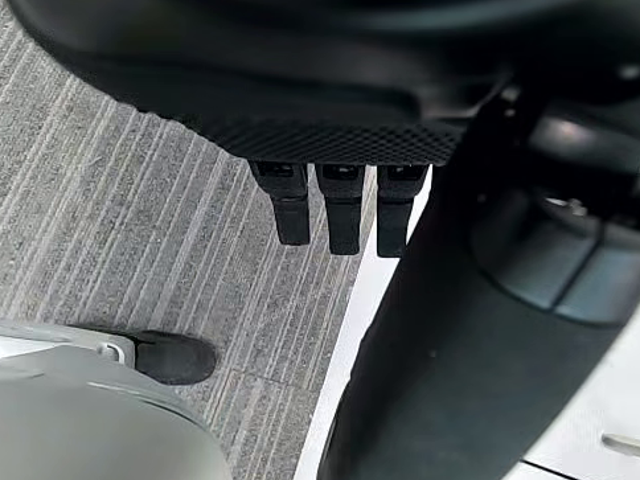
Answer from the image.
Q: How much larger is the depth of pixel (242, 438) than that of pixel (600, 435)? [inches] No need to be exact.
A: 14
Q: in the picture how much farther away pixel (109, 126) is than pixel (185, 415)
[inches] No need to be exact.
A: 17
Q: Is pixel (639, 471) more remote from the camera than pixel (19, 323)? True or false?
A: false
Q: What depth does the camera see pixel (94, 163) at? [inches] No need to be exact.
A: 23
